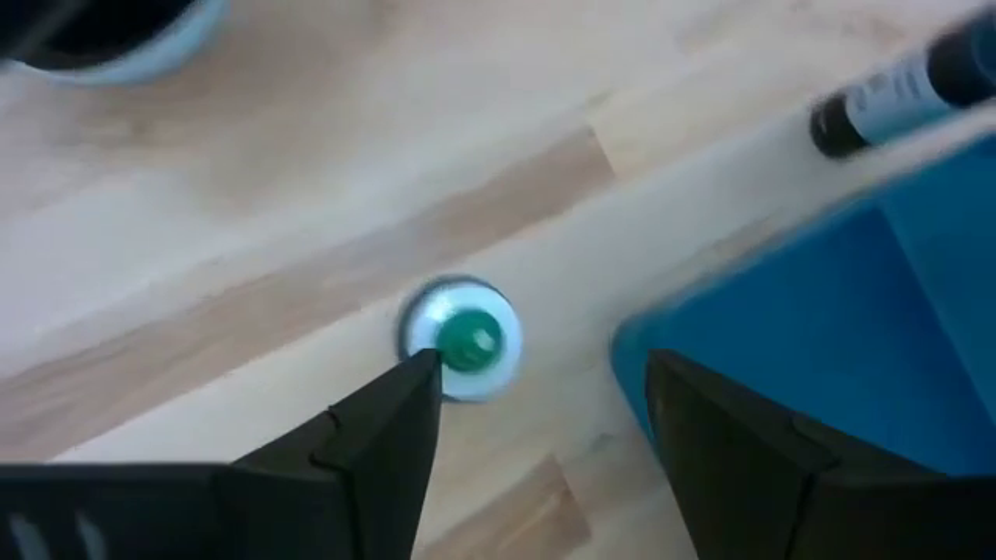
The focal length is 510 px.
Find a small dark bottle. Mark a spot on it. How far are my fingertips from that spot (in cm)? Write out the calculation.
Where the fingertips would meet: pixel (548, 373), depth ≈ 11.0 cm
Small dark bottle: pixel (939, 83), depth ≈ 19.4 cm
Forward = object depth − fingertip depth = 19.4 − 11.0 = 8.4 cm
Right of the fingertips ≈ 16.0 cm
Down from the fingertips ≈ -9.8 cm
Total distance = √(forward² + right² + down²) = √(8.4² + 16.0² + (-9.8)²) = 20.6 cm
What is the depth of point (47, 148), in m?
0.192
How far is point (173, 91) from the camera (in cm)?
20.1
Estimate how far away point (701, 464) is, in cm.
8.2
